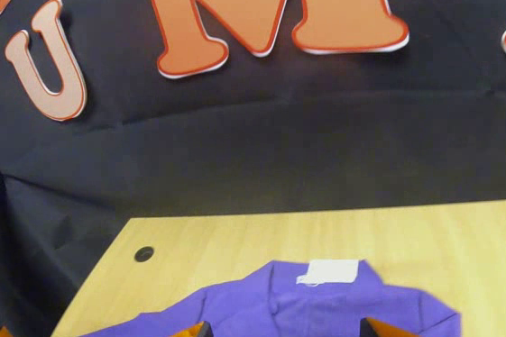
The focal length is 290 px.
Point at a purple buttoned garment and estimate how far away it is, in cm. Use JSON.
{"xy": [284, 325], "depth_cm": 40.6}
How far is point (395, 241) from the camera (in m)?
0.53
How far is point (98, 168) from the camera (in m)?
0.57
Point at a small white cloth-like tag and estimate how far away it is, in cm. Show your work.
Location: (328, 271)
Opposite edges: (307, 272), (356, 272)
Apparent size = 356 - 307 = 49 px
True size ≈ 8.6 cm
Depth = focal length · true size / apparent size = 290 · 8.6 / 49 = 50.9 cm
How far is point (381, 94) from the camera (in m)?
0.38
